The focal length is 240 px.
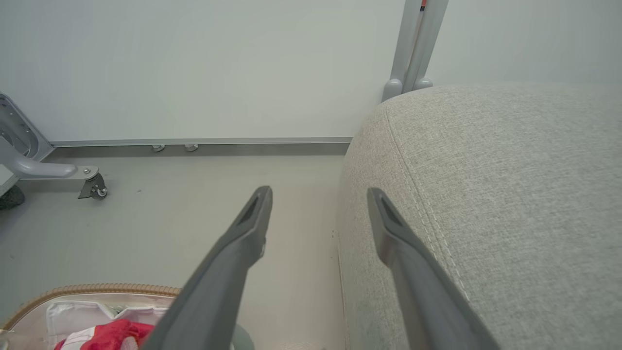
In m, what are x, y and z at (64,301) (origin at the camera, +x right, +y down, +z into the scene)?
(-0.330, 0.170, 0.302)

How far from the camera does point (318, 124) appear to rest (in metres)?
0.61

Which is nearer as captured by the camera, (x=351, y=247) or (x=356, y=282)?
(x=356, y=282)

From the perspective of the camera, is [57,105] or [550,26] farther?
[57,105]

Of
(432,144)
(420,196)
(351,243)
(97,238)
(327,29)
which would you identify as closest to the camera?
(420,196)

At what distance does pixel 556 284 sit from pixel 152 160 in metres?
0.84

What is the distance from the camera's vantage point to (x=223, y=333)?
6.2cm

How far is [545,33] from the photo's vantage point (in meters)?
0.45

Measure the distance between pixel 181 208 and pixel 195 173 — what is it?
120mm

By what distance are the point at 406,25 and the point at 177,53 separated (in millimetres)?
464

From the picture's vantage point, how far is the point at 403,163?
0.685 ft

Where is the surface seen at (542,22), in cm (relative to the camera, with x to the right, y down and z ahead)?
(45.6, -29.9, 43.6)

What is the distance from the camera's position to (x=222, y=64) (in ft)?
1.65

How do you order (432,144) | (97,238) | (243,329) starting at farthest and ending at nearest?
(97,238) > (243,329) > (432,144)

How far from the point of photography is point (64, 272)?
470 millimetres

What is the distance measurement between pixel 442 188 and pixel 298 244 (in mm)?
379

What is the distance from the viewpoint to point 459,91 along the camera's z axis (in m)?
0.26

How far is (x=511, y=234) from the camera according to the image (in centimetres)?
13.7

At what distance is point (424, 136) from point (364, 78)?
1.172ft

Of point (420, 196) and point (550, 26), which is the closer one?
point (420, 196)

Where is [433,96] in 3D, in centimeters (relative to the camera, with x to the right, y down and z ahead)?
(13.4, -8.4, 25.6)

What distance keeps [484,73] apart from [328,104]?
35.1 centimetres

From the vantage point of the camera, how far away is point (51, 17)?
0.43m
